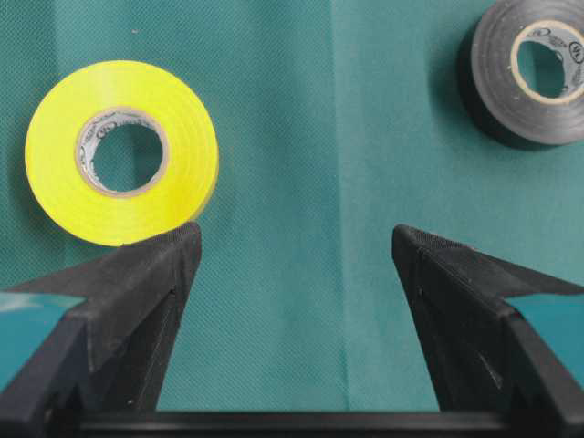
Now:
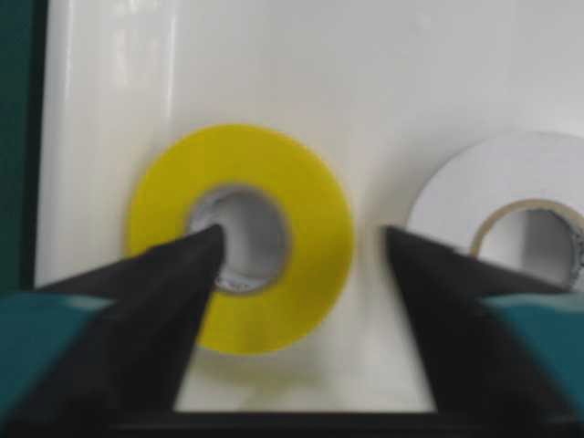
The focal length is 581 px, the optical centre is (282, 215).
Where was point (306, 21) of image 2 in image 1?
out of view
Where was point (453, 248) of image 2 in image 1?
on the gripper
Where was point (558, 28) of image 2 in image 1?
out of view
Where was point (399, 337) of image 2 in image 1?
out of view
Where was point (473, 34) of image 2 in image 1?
out of view
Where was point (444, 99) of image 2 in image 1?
out of view
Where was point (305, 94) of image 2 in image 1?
out of view
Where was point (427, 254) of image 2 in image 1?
on the gripper
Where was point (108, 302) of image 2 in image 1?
on the gripper
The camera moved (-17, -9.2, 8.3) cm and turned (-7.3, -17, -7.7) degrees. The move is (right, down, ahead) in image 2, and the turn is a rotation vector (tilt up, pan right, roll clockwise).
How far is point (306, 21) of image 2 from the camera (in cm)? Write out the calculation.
Match in image 1: out of view, so can't triangulate
Depth ≈ 19.2 cm
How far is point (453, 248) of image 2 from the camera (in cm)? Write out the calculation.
Match in image 1: it moves with the camera, so can't triangulate
Depth ≈ 13.4 cm
